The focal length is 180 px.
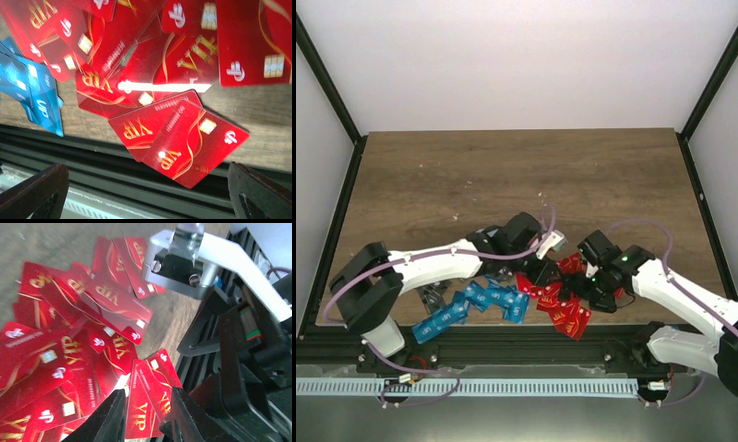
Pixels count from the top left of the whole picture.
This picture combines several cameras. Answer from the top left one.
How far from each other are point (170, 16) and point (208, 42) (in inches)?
1.03

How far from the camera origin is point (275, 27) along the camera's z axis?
0.086 metres

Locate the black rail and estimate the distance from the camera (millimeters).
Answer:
(114, 168), 205 millimeters

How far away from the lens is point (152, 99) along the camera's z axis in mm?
135

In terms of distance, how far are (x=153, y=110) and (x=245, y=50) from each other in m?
0.073

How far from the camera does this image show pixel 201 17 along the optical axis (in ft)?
0.314

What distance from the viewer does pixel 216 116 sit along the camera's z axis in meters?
0.122

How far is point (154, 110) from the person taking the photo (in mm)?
140

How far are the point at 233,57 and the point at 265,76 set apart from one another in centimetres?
2.0

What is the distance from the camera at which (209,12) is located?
0.306 ft

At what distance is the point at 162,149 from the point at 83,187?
0.157 meters

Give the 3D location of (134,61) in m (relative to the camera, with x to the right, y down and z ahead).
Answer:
(-0.007, -0.034, 0.125)

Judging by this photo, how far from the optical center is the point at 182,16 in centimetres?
9.9

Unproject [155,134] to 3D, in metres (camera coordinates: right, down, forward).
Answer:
(0.009, 0.021, 0.151)

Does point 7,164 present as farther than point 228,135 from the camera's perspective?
Yes

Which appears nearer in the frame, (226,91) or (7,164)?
(226,91)

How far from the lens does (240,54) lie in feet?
0.318

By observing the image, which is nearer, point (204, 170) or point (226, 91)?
point (226, 91)
